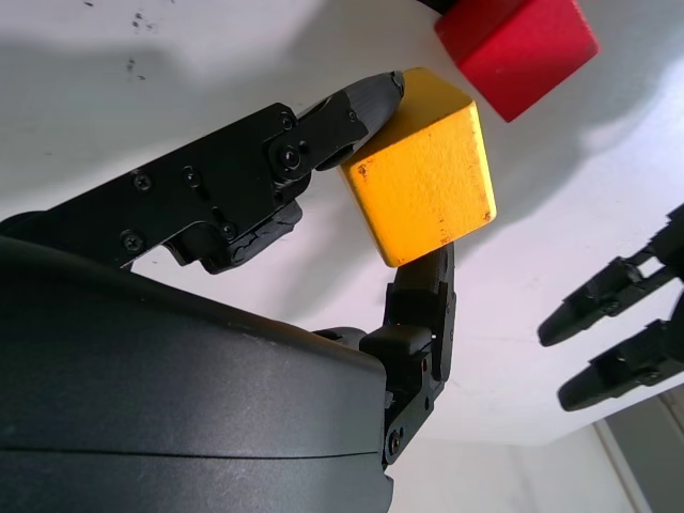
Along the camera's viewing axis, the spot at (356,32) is 8.6 in out.
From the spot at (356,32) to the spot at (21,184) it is 8.9 in.
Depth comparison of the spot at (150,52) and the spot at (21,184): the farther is the spot at (21,184).
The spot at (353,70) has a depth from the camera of 9.1 in.
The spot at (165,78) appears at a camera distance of 8.8 in.
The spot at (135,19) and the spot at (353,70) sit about 4.4 in from each other.
